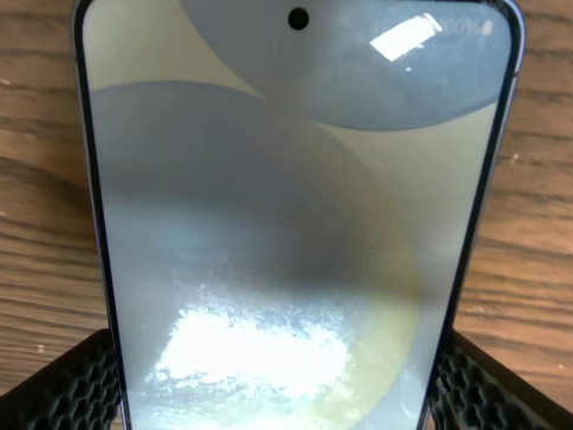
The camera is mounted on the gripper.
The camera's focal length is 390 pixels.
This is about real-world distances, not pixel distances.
[request] What is the direct line distance between pixel column 571, row 296 and pixel column 38, row 72?
[reply] 142 mm
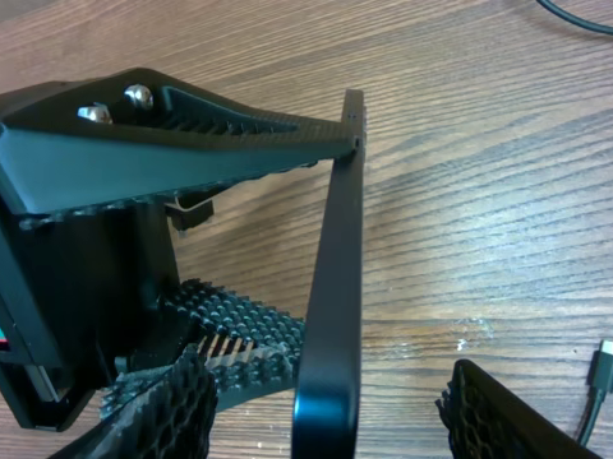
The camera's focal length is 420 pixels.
[request] What is the direct line distance between pixel column 325, row 24 and pixel column 388, row 251?
[reply] 202 mm
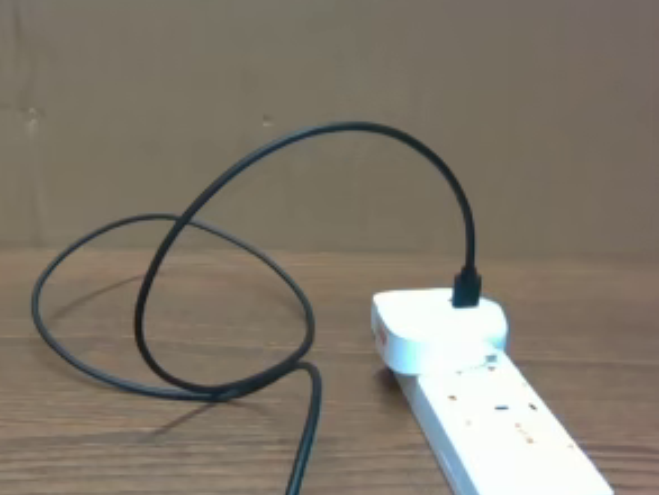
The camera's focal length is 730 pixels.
[request] What is the direct line distance between pixel column 428, row 329 and pixel column 30, row 169?
[reply] 365 mm
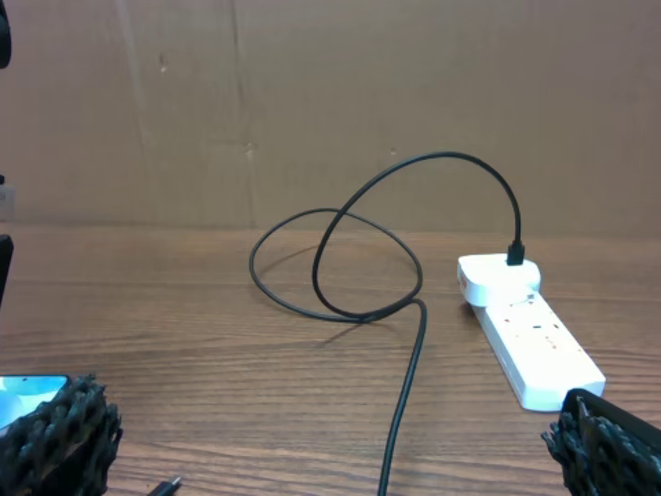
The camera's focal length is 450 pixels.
[request] What is the direct line distance between pixel column 364, row 292 and pixel column 212, row 39?
[reply] 360 mm
